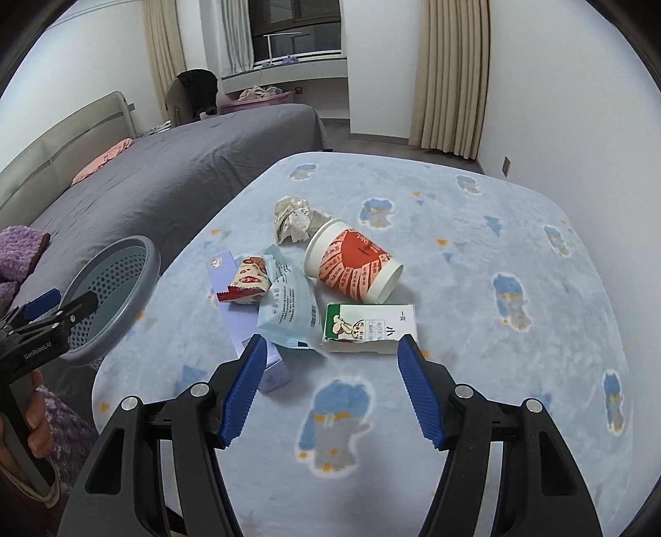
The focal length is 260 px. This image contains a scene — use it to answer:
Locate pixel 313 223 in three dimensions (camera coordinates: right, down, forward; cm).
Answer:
(-2.3, -6.0, 33.3)

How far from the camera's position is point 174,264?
1.080ft

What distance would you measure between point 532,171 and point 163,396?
4.005 feet

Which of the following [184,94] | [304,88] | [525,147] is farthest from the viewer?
[304,88]

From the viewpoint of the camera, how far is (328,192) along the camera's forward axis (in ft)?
1.419

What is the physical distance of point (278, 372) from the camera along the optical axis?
0.187 meters

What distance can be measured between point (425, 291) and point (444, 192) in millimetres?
253

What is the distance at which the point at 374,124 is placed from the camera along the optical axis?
6.054 ft

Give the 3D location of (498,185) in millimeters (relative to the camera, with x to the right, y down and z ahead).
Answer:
(368, -188, 453)

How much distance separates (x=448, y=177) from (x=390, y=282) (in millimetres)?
369

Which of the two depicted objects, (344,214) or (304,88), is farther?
(304,88)

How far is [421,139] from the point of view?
1683 millimetres

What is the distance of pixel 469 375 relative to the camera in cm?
19.6

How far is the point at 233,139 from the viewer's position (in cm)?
75.2

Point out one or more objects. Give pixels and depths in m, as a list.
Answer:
- pale blue wrapper (289, 305): 0.208 m
- green-and-white carton (372, 324): 0.214 m
- red snack wrapper (247, 281): 0.206 m
- light-blue table cover (496, 256): 0.302 m
- red-and-white paper cup (351, 264): 0.231 m
- purple box (244, 326): 0.199 m

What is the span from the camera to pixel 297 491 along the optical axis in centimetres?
13.8

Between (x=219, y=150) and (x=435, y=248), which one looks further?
(x=219, y=150)

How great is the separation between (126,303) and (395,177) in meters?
0.505
